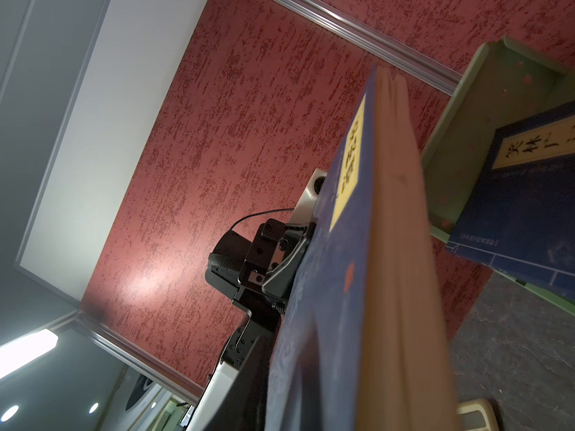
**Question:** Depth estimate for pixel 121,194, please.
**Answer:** 73.8 cm

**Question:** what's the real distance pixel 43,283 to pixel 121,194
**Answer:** 39.6 cm

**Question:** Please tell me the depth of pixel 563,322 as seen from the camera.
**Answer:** 37.1 cm

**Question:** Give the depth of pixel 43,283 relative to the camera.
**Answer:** 81.5 cm

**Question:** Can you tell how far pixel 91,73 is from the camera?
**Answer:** 71.2 cm

